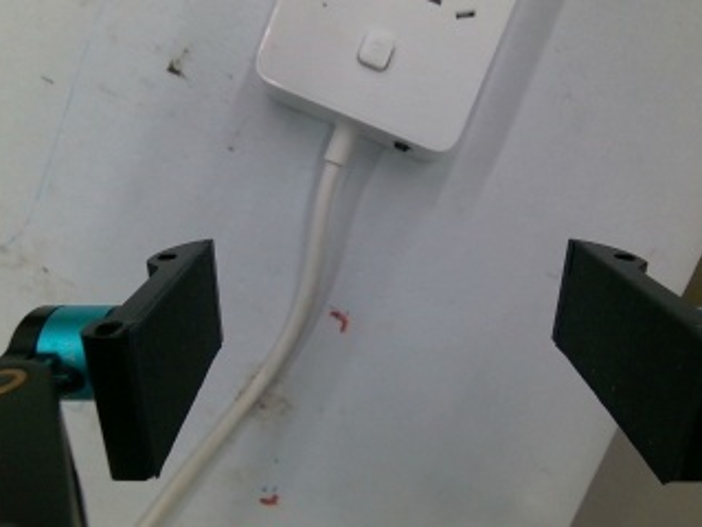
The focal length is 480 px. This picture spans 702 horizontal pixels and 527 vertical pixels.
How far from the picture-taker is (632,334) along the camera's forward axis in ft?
0.28

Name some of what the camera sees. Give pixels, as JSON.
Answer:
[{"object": "cord", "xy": [303, 319]}]

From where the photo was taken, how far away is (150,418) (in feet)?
0.24

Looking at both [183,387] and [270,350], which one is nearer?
[183,387]

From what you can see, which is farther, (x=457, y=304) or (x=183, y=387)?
(x=457, y=304)

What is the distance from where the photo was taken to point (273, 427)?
23.1 cm

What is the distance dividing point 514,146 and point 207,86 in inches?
5.58

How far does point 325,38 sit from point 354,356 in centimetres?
13.9

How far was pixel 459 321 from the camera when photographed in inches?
8.91

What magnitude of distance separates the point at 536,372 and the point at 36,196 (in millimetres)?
250

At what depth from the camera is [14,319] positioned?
22.4 cm

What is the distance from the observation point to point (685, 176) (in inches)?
8.69

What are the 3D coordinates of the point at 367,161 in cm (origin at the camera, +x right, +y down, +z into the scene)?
(0.8, -4.7, 21.8)

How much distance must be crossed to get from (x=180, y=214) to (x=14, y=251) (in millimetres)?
81

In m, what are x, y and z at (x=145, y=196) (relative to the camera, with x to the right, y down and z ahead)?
(-0.095, -0.031, 0.218)

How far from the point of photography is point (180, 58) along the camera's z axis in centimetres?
21.2

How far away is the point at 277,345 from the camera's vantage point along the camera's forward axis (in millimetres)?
224
